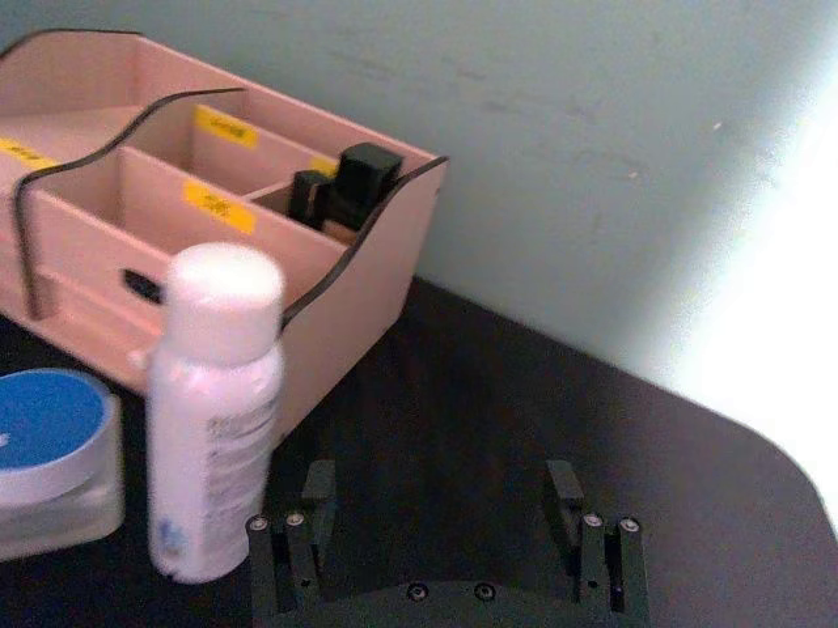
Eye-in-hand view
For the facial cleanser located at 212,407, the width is 4 cm.
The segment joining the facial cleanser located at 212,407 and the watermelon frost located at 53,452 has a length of 8 cm.
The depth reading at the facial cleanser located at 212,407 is 16 cm.
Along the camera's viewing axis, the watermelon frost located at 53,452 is 19 cm out.
